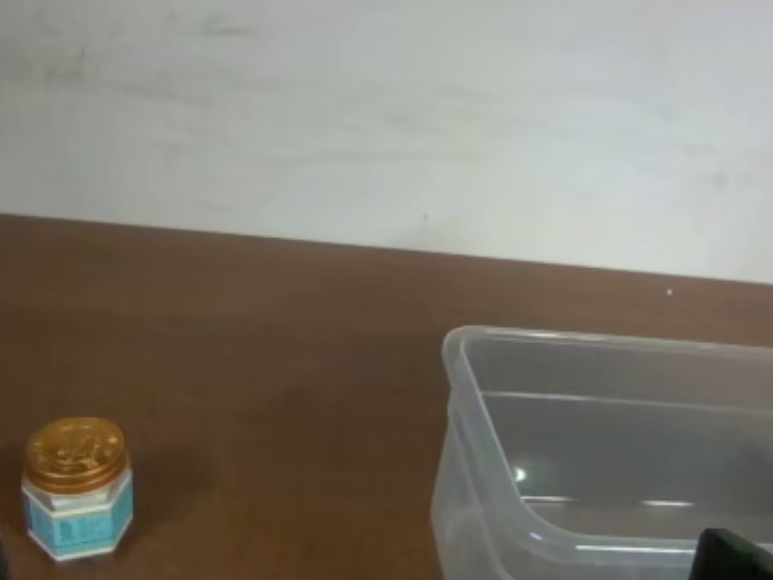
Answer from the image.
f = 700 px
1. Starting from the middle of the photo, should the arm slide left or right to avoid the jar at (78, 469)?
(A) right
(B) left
(A) right
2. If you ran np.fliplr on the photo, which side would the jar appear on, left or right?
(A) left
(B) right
(B) right
